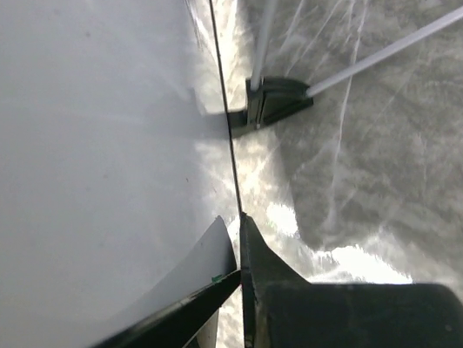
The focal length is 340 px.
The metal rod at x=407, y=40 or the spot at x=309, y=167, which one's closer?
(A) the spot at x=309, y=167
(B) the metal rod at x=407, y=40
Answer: B
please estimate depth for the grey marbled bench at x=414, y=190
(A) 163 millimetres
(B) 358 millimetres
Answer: A
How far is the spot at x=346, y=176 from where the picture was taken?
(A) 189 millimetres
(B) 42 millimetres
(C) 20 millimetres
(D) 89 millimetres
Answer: A
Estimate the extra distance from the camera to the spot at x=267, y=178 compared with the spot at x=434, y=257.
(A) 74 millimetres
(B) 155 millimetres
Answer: A
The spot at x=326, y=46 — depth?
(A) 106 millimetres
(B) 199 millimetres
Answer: B
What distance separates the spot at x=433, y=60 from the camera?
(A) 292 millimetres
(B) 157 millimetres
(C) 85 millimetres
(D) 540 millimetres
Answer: B
